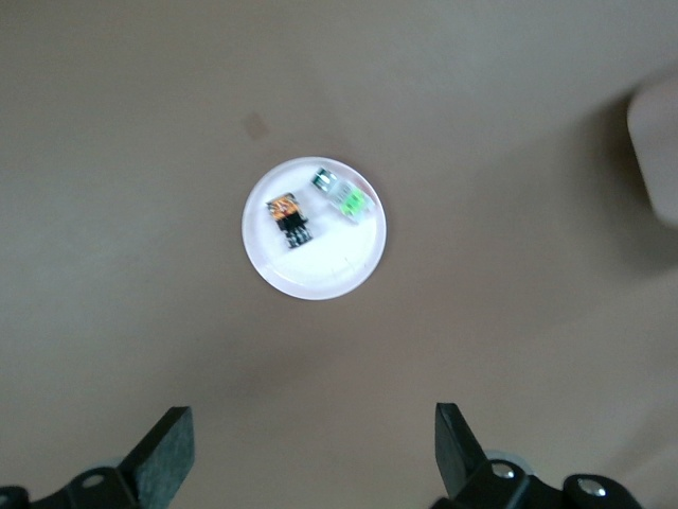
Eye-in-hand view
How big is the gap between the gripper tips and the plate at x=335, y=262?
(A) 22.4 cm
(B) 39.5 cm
B

